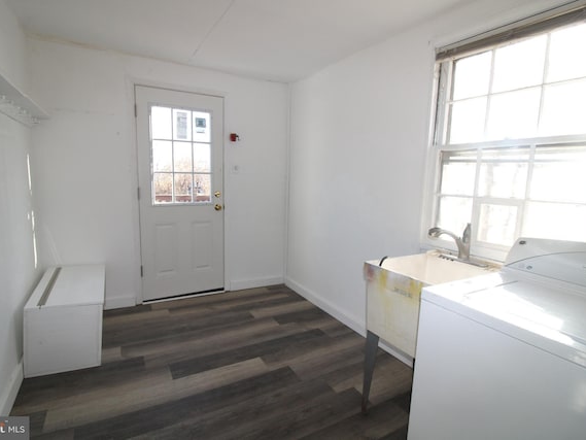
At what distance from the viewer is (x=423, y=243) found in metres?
2.20

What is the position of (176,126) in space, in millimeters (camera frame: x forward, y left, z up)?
(3199, 1187, 953)

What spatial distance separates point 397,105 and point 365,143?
1.33 ft

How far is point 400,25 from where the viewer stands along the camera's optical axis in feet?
7.19

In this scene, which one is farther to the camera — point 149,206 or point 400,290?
point 149,206

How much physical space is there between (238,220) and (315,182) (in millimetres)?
989

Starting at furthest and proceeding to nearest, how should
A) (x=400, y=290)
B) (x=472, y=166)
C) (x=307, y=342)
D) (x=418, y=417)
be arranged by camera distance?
(x=307, y=342) → (x=472, y=166) → (x=400, y=290) → (x=418, y=417)

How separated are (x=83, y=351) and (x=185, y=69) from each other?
264 cm

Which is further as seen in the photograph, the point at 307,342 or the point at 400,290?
the point at 307,342

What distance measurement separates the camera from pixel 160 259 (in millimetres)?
3268

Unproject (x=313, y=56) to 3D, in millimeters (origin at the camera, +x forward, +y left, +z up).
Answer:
(2805, -180, 1449)

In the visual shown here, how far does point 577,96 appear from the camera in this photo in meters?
1.52

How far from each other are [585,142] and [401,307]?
3.77ft

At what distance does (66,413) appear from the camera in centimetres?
173

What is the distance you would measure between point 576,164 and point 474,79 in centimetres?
78

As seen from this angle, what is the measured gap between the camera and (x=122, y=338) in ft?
8.33

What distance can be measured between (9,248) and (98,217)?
105 centimetres

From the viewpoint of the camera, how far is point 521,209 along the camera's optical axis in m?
1.73

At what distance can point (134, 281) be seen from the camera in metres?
3.14

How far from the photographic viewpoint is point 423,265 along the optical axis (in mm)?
1995

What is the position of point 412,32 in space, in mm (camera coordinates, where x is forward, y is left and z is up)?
(2217, -829, 1304)

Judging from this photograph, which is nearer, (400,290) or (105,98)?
(400,290)

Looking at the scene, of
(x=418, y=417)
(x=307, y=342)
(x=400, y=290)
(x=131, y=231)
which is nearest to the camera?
(x=418, y=417)
